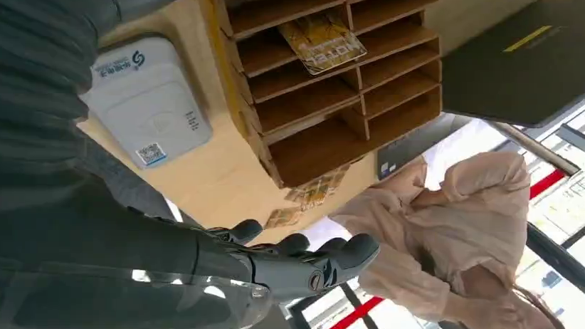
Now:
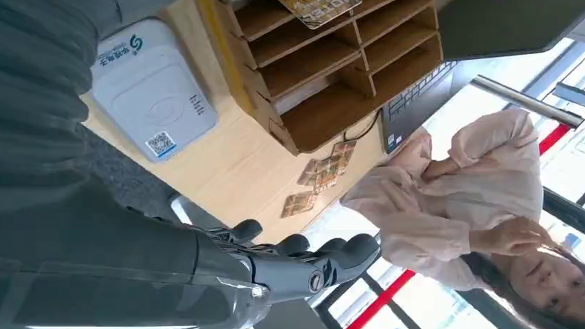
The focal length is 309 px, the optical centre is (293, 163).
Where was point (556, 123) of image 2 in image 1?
[552, 168]
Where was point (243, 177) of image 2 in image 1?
[231, 189]
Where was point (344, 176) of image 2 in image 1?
[333, 196]
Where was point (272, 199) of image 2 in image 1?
[257, 211]
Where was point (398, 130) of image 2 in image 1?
[393, 160]
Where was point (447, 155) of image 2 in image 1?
[439, 187]
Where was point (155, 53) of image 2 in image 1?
[156, 70]
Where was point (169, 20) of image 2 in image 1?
[176, 37]
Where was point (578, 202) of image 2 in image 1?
[563, 245]
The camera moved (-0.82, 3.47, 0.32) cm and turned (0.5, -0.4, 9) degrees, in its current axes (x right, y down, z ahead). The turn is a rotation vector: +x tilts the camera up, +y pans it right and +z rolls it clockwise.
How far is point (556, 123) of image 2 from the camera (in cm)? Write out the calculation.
Match in image 1: (552, 168)
Lens distortion: small
With the camera's turn undone = (552, 168) rotated by (-0.5, 0.4, -9) degrees = (553, 130)
Parallax in y = 130 - 123 = 7 px, too small to triangulate
Estimated depth ≈ 139.1 cm
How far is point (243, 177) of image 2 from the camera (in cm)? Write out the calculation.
Match in image 1: (231, 189)
Lens distortion: small
With the camera's turn undone = (231, 189) rotated by (-0.5, 0.4, -9) degrees = (238, 201)
Parallax in y = 201 - 177 = 24 px
Pixels from centre = 201 - 163 = 38 px
Depth = (focal length · move down - pixels from centre · move ahead) / parallax = (309 · 3.47 - 38 · 0.32) / 24 = (1072.23 - 12.16) / 24 = 1060.07 / 24 = 44.2 cm
